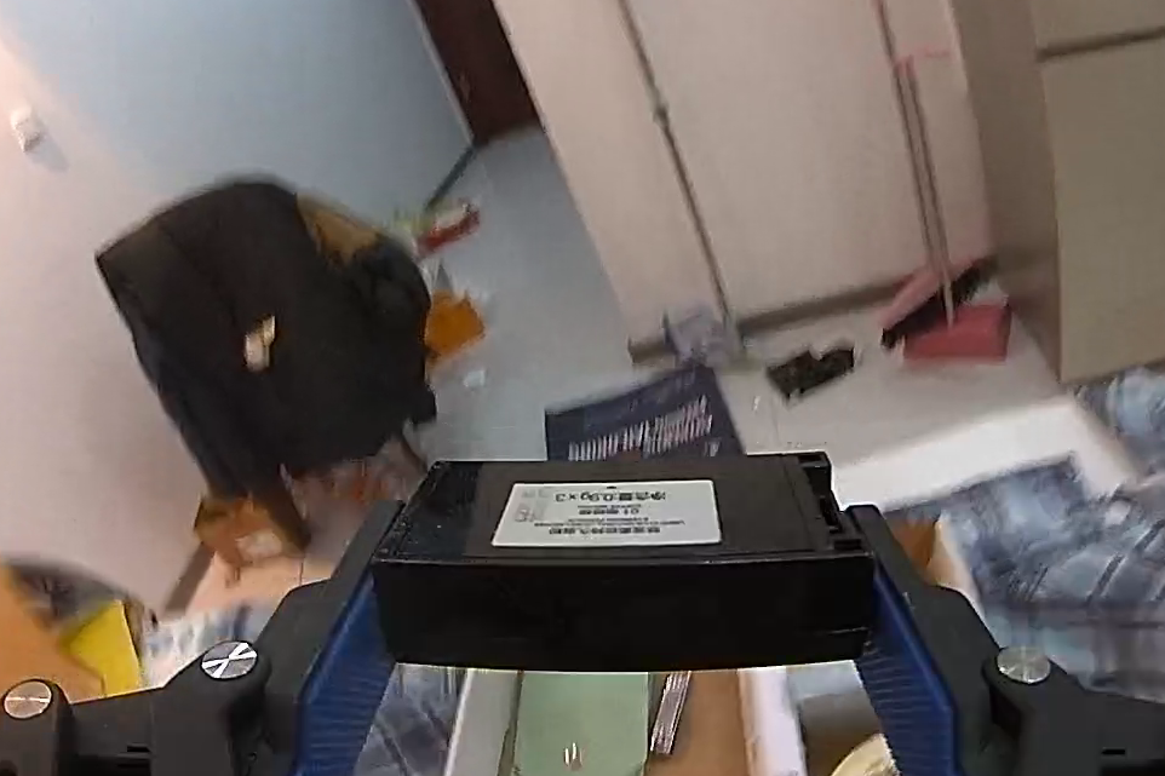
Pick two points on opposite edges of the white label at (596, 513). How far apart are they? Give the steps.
True span ≈ 3.1 cm
Opposite edges: (502, 515), (716, 511)
Span in pixels = √((716 − 502)² + (515 − 511)²) = 214 px
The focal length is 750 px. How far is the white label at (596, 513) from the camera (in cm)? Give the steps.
Depth = focal length × true span / span in pixels = 750 × 3.1 / 214 = 10.9 cm
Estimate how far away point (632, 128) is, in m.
1.620
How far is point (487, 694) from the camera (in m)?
0.339
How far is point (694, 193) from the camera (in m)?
1.682
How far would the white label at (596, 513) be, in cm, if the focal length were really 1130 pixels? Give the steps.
Depth = focal length × true span / span in pixels = 1130 × 3.1 / 214 = 16.4 cm
